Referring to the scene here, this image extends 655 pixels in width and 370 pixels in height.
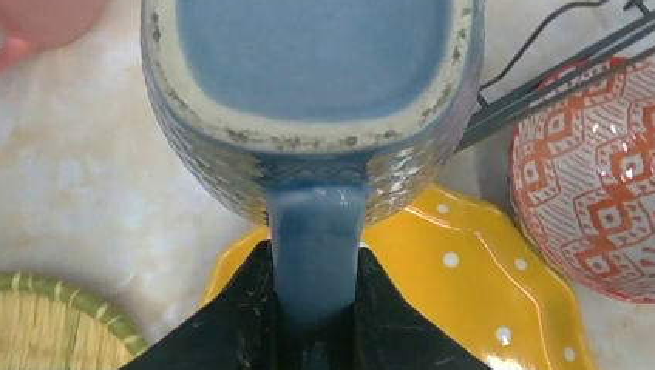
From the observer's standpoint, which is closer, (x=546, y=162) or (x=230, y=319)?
(x=230, y=319)

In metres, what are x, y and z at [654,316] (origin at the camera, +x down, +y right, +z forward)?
(0.068, 0.169, 0.348)

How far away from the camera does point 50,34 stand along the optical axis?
34.3 cm

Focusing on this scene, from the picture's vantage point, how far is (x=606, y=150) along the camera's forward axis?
35.7 cm

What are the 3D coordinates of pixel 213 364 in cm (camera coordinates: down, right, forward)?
(2.2, -1.4, 8.1)

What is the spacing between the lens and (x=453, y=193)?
0.333 metres

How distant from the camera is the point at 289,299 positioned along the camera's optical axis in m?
0.108

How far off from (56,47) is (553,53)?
0.280 m

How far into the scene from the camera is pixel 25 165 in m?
0.349

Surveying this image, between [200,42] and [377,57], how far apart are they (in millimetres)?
23

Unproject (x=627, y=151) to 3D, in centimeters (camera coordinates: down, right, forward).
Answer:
(-1.8, 15.8, 35.5)

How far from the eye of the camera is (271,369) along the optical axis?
0.378 ft

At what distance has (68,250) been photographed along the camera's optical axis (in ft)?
1.113

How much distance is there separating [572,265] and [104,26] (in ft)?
0.918

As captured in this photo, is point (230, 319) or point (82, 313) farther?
point (82, 313)

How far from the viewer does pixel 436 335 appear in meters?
0.094

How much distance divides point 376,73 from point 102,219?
28.9 cm

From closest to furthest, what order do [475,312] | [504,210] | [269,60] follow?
[269,60] → [475,312] → [504,210]

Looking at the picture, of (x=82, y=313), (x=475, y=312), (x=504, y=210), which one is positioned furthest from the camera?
(x=504, y=210)

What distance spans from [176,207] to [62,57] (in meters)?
0.109

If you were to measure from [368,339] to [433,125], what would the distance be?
0.031 m

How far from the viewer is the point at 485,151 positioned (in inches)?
14.36

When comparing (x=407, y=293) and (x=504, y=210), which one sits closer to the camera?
(x=407, y=293)
